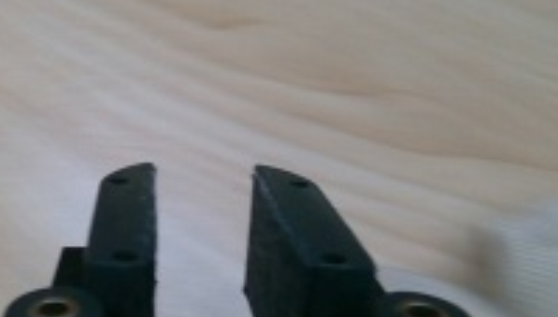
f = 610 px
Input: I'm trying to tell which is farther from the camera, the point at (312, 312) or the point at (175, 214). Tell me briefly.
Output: The point at (175, 214) sits farther back.
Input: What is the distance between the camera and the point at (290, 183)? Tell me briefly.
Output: The camera is 9.8 centimeters from the point at (290, 183).
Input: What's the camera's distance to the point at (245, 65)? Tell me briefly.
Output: Close to 20.0 centimeters.
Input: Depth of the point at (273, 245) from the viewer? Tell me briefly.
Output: 8.8 centimeters from the camera.
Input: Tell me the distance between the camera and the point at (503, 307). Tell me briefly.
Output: Approximately 16.2 centimeters.
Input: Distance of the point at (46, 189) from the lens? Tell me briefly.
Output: I'd say 15.7 centimeters.
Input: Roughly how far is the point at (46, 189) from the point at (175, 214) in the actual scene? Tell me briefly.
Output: ~3.6 centimeters
